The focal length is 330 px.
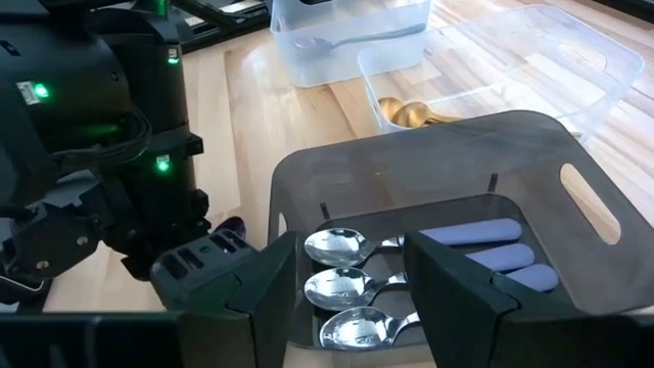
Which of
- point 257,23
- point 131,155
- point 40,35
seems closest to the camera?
point 40,35

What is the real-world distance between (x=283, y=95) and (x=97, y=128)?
1.075ft

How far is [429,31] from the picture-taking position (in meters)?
0.497

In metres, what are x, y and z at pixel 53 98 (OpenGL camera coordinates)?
(-0.107, 0.034, -0.129)

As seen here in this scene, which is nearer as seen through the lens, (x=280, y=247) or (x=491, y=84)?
(x=280, y=247)

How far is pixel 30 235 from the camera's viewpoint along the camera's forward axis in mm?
167

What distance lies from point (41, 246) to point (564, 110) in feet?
1.449

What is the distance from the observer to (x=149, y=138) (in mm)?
178

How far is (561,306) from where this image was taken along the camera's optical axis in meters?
0.062

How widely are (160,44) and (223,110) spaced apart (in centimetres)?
29.2

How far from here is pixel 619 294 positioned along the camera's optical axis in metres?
0.217

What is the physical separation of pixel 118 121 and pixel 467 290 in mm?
165

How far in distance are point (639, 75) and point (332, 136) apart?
328 millimetres

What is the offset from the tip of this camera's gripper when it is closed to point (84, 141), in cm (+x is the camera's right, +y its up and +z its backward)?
(-11.7, 3.8, -3.6)

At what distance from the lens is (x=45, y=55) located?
130 mm

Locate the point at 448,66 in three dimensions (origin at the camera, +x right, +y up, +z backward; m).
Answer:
(0.160, 0.154, -0.428)

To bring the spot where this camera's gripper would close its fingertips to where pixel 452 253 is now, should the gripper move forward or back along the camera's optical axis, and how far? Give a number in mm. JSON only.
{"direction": "back", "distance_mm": 22}

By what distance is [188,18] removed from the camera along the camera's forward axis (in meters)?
0.650

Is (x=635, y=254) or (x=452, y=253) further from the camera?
(x=635, y=254)

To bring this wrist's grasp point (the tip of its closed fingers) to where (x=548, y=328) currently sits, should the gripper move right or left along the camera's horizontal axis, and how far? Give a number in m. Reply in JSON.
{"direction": "right", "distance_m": 0.023}

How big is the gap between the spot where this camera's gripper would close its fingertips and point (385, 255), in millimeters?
162

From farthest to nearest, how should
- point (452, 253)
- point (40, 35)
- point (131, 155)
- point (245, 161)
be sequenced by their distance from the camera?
point (245, 161) > point (131, 155) > point (40, 35) > point (452, 253)

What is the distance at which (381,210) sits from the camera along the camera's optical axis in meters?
0.295

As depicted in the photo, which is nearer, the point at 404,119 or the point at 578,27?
the point at 404,119

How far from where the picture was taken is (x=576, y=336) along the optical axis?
45mm

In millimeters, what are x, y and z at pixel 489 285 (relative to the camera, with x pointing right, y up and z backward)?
(35, -21, -69)

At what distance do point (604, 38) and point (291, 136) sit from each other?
402 millimetres
